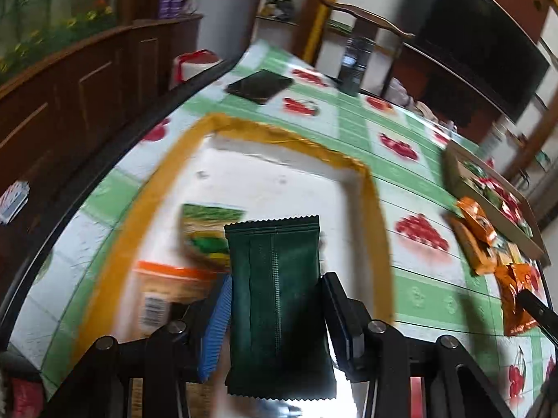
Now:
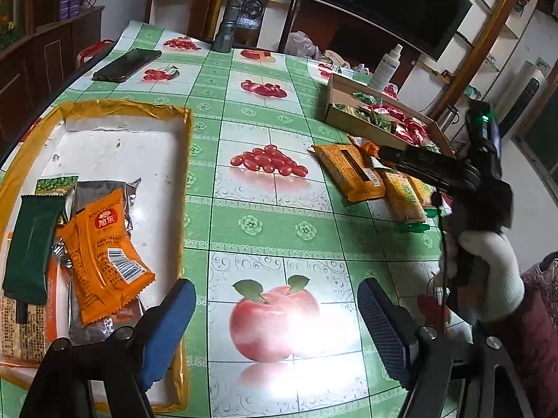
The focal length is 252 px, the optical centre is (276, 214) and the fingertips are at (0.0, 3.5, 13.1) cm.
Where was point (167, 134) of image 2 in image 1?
[334, 183]
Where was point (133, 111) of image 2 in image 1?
[302, 148]
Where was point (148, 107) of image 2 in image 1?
[323, 149]
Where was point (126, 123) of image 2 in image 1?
[290, 159]
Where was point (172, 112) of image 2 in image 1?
[347, 162]
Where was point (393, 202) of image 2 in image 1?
[500, 278]
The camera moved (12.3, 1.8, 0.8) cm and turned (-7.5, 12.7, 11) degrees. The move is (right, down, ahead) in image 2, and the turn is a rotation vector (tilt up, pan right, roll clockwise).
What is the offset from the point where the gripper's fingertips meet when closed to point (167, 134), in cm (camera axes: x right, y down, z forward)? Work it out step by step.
In image 1: (334, 183)
Lens distortion: too large to triangulate
Depth ≈ 27.0 cm
Right of the camera ≈ -13.1 cm
Down from the camera ≈ -9.6 cm
Offset = (right, down, depth) − fingertips = (-13.1, -9.6, 27.0) − (0.0, 3.5, 13.1) = (-13.1, -13.1, 13.9) cm
Would closing now pinch that exact spot? no
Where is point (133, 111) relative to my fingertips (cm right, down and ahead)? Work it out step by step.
In image 1: (302, 148)
Lens distortion: too large to triangulate
Depth ≈ 24.5 cm
Right of the camera ≈ -16.9 cm
Down from the camera ≈ -12.2 cm
Offset = (right, down, depth) − fingertips = (-16.9, -12.2, 24.5) − (0.0, 3.5, 13.1) = (-16.9, -15.7, 11.4) cm
Would closing now pinch that exact spot? no
